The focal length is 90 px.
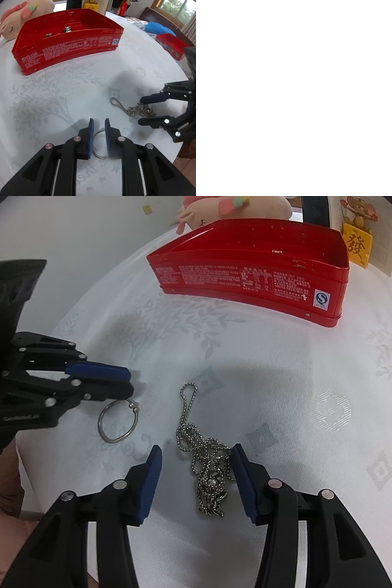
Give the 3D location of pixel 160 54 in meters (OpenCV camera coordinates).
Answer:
(0.262, -0.183, 0.292)

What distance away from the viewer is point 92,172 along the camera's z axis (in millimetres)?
107

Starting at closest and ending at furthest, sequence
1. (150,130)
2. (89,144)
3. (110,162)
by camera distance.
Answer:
(89,144) < (110,162) < (150,130)

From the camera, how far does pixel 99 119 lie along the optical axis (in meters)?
0.14

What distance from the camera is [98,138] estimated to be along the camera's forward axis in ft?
0.43

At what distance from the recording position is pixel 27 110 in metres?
0.12

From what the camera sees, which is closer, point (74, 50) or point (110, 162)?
point (110, 162)

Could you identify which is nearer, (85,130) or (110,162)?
(85,130)

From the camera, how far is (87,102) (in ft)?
0.50

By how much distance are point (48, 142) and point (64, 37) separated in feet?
0.57

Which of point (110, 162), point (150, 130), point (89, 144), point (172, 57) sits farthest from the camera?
point (172, 57)

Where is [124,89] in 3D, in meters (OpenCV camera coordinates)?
(0.051, -0.017, 0.176)

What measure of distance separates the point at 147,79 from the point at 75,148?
21.4 cm

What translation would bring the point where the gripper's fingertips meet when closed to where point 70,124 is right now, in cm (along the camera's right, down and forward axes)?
(-4.2, 0.3, 0.3)

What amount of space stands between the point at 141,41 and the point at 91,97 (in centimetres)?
33.7

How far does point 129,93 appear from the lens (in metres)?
0.17

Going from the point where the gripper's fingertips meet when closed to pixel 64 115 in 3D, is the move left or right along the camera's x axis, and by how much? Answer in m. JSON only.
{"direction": "left", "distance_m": 0.053}

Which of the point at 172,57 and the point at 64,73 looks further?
the point at 172,57

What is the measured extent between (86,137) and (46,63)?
161 mm

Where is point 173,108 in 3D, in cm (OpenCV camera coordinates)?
(19.7, 2.7, 18.3)

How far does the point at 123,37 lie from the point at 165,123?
0.31 metres

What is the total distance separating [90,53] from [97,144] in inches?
7.44

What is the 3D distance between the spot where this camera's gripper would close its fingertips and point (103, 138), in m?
0.03

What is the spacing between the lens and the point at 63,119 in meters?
0.13

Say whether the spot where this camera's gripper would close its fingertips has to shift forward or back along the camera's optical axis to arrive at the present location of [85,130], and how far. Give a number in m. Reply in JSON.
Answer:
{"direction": "back", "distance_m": 0.035}

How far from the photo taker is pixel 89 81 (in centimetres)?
17.0

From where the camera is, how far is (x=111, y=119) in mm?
147
